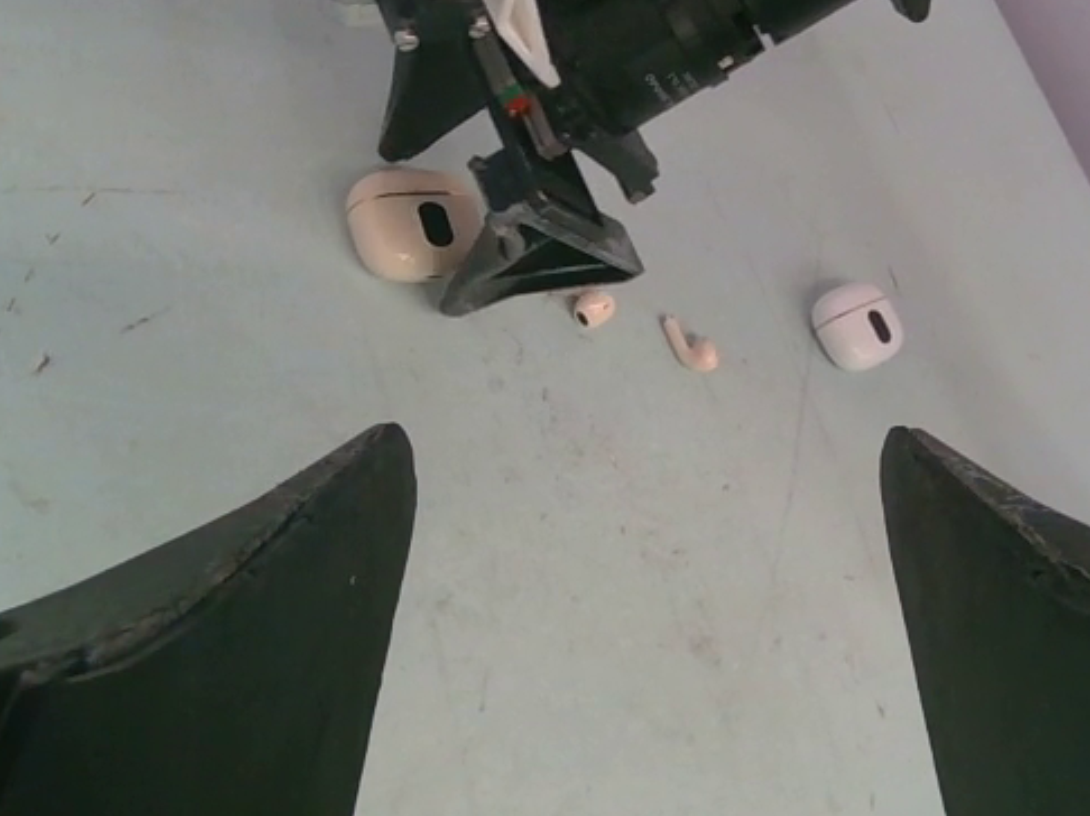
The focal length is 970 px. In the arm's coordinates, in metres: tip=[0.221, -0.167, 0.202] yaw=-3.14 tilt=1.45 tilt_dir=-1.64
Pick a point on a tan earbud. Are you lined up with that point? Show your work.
Tan earbud: pixel (698, 355)
Going straight down, the gripper lands at: (282, 678)
Offset right in the picture ≈ 0.154 m
Offset up in the picture ≈ 0.159 m
Picture right, in the arm's axes = (cos(yaw), sin(yaw)) = (cos(-3.14), sin(-3.14)) = (-1.000, -0.002)
Picture up, in the arm's axes = (-sin(yaw), cos(yaw)) = (0.002, -1.000)
Move = offset right × picture right + offset up × picture up = 0.154 × (-1.000, -0.002) + 0.159 × (0.002, -1.000) = (-0.154, -0.159) m
Goal = tip + move = (0.221, -0.167) + (-0.154, -0.159) = (0.067, -0.326) m
Length of the move = √((-0.154)² + (-0.159)²) = 0.221 m
Lined up (within 0.02 m)? 0.221 ≥ 0.02, so no
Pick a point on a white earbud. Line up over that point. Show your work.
White earbud: pixel (590, 310)
Going straight down, the gripper lands at: (282, 678)
Offset right in the picture ≈ 0.096 m
Offset up in the picture ≈ 0.162 m
Picture right, in the arm's axes = (cos(yaw), sin(yaw)) = (cos(-3.14), sin(-3.14)) = (-1.000, -0.002)
Picture up, in the arm's axes = (-sin(yaw), cos(yaw)) = (0.002, -1.000)
Move = offset right × picture right + offset up × picture up = 0.096 × (-1.000, -0.002) + 0.162 × (0.002, -1.000) = (-0.096, -0.162) m
Goal = tip + move = (0.221, -0.167) + (-0.096, -0.162) = (0.125, -0.329) m
Length of the move = √((-0.096)² + (-0.162)²) = 0.188 m
Lined up already (within 0.02 m)? 0.188 ≥ 0.02, so no
